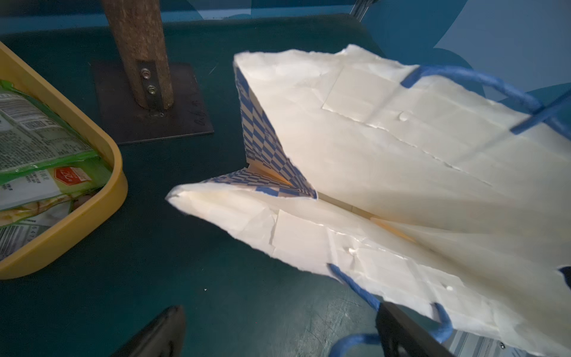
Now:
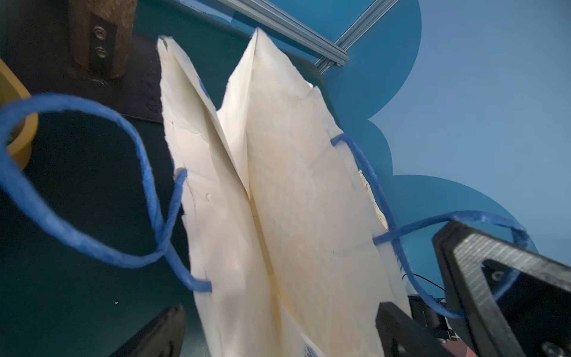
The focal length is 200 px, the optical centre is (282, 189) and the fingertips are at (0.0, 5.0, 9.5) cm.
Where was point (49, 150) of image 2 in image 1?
[137, 178]
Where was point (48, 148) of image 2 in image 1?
[136, 177]
